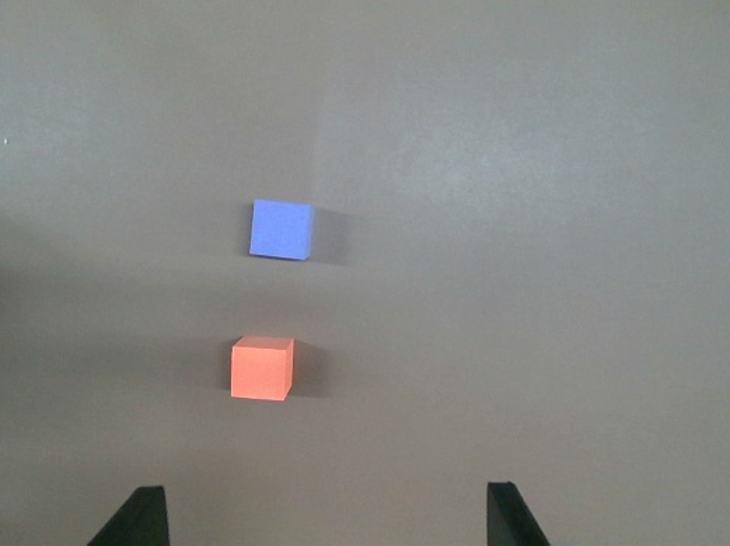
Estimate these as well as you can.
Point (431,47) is 0cm above the tabletop.
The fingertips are 50cm off the tabletop.
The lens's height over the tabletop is 66cm.
